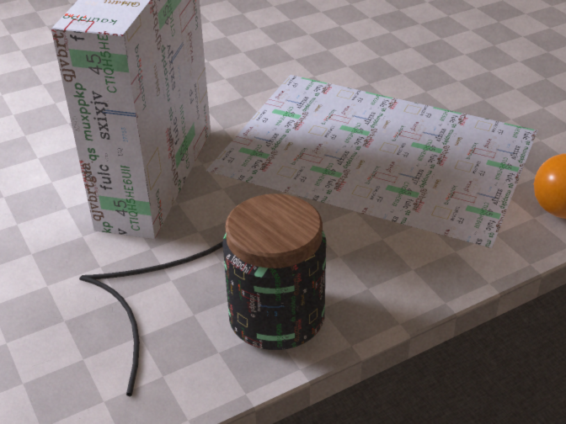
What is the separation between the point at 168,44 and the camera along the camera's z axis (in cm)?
74.2

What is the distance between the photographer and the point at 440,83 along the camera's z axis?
98.2cm

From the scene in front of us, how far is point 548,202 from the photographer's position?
2.511ft

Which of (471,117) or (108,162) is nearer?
(108,162)

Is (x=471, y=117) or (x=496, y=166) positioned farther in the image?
(x=471, y=117)

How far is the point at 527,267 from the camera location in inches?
28.99

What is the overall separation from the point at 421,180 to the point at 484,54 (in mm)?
281

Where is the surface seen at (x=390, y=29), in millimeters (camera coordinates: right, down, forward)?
(140, -239, 1088)

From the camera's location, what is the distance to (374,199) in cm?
81.5

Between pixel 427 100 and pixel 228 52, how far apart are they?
0.261 m

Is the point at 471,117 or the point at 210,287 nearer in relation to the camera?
the point at 210,287

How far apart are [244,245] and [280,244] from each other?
2.6 centimetres

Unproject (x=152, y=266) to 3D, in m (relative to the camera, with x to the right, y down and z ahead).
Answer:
(-0.115, 0.048, 0.742)

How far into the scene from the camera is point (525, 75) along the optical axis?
3.262 ft

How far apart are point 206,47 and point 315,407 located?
0.817 m

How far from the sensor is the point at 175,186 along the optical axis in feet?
2.671

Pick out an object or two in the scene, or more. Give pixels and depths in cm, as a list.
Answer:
- jar (274, 271): 61.1 cm
- box (134, 105): 68.3 cm

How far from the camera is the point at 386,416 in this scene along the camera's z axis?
158.6 centimetres
